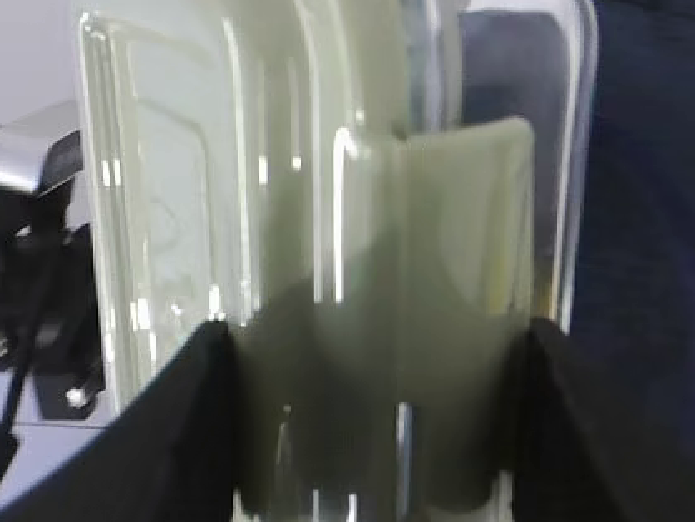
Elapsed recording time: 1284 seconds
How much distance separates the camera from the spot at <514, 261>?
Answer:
3.7 inches
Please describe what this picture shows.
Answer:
A close-up view shows a pale, glossy container-like object with rounded edges between the dark fingers of a gripper, with a dark blue area to the right and a black and metallic object on a pale surface to the left.
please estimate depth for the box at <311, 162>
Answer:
3.5 inches
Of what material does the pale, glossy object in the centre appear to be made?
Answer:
It appears to be plastic.
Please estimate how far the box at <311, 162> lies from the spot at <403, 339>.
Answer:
0.9 inches
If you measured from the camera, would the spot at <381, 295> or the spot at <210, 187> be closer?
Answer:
The spot at <381, 295>
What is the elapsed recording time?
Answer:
1284 seconds
